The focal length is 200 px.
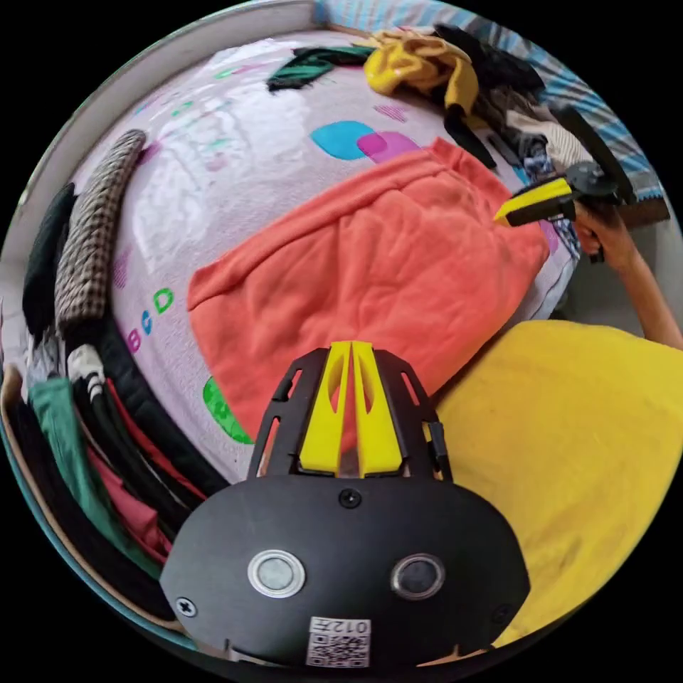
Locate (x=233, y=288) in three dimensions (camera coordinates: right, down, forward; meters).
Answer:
(-0.134, -0.072, 0.216)

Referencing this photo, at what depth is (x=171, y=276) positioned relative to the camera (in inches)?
9.53

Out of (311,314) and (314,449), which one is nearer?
(314,449)

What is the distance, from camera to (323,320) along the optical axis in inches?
8.61

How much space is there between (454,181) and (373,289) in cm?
23.6

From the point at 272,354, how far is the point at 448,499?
0.212 meters

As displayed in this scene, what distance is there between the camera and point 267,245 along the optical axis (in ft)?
0.672

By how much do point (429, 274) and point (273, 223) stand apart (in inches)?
7.90

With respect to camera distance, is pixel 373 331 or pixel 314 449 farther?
pixel 373 331

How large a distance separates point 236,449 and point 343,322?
24.8 centimetres

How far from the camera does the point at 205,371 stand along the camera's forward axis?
25.7 centimetres

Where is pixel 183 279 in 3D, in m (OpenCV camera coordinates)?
(-0.254, -0.108, 0.246)

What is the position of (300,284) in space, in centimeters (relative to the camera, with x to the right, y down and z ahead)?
(-4.7, -6.9, 21.0)

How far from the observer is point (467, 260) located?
0.216 metres

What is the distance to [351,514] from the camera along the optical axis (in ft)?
0.140

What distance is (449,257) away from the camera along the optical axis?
216 millimetres

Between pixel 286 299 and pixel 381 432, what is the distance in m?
0.179

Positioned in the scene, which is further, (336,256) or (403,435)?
(336,256)

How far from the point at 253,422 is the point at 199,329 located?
0.131m

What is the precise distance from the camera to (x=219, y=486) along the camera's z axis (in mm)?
261

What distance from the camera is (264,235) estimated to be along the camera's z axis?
8.19 inches
